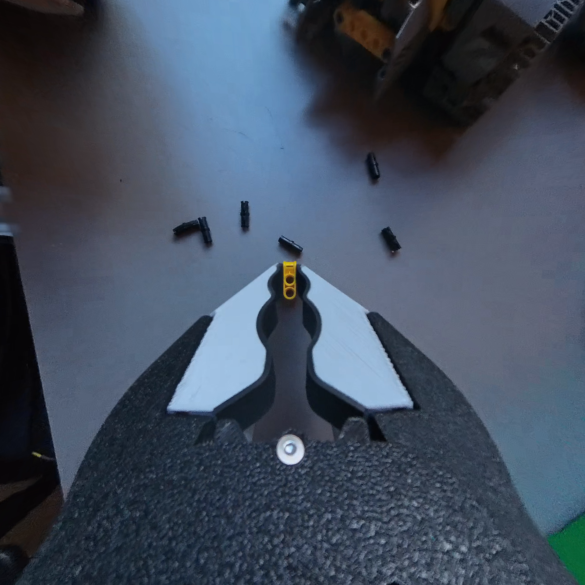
> Need depth of the spot at pixel x=245, y=308 from the camera. A rough figure will do.
It's about 10 cm away.
> What distance separates the grey table at x=126, y=126 from the spot at pixel x=249, y=34? A rough figure will do.
I'd say 10 cm.
> In this picture, how far from the camera is the spot at pixel x=447, y=231? A rough figure will do.
I'd say 16 cm.
